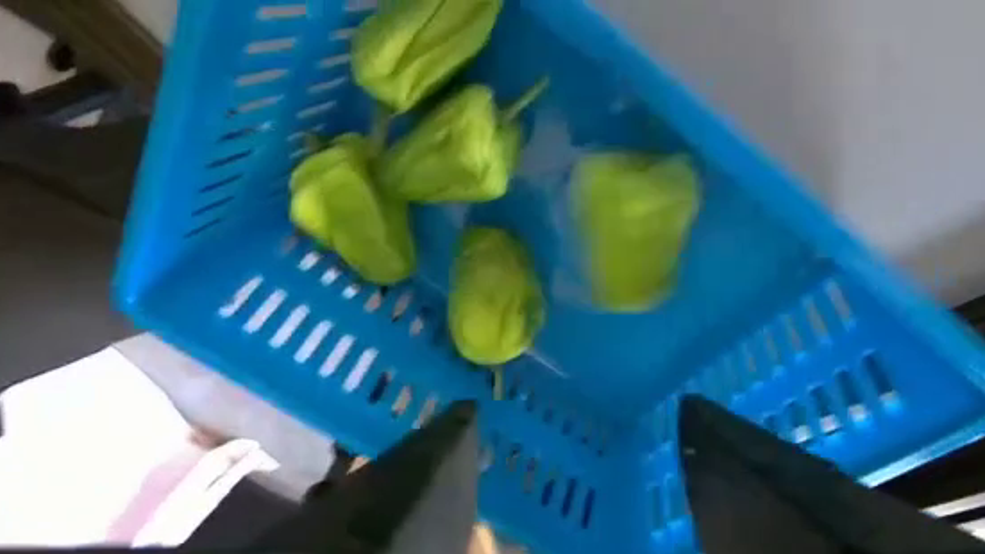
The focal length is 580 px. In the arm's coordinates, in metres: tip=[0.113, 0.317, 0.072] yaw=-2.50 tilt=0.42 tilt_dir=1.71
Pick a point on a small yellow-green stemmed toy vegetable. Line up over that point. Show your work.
Small yellow-green stemmed toy vegetable: pixel (635, 193)
Going straight down, the gripper lands at: (620, 264)
Offset right in the image ≈ 0.002 m
Offset up in the image ≈ 0.019 m
Image right, in the arm's axes = (cos(yaw), sin(yaw)) = (cos(-2.50), sin(-2.50)) = (-0.801, -0.598)
Image up, in the arm's axes = (-sin(yaw), cos(yaw)) = (0.598, -0.801)
Move = offset right · image right + offset up · image up = 0.002 · (-0.801, -0.598) + 0.019 · (0.598, -0.801) = (0.010, -0.016) m
Goal = tip + move = (0.113, 0.317) + (0.010, -0.016) = (0.123, 0.301) m
Length of the move = √(0.010² + (-0.016)²) = 0.019 m
Lined up before moving (within 0.02 m)? 0.019 < 0.02, so yes
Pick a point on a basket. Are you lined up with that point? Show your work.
Basket: pixel (794, 333)
Going straight down, the gripper lands at: (620, 264)
Offset right in the image ≈ 0.050 m
Offset up in the image ≈ -0.022 m
Image right, in the arm's axes = (cos(yaw), sin(yaw)) = (cos(-2.50), sin(-2.50)) = (-0.801, -0.598)
Image up, in the arm's axes = (-sin(yaw), cos(yaw)) = (0.598, -0.801)
Move = offset right · image right + offset up · image up = 0.050 · (-0.801, -0.598) + (-0.022) · (0.598, -0.801) = (-0.053, -0.012) m
Goal = tip + move = (0.113, 0.317) + (-0.053, -0.012) = (0.060, 0.305) m
Length of the move = √((-0.053)² + (-0.012)²) = 0.054 m
Lined up (within 0.02 m)? 0.054 ≥ 0.02, so no
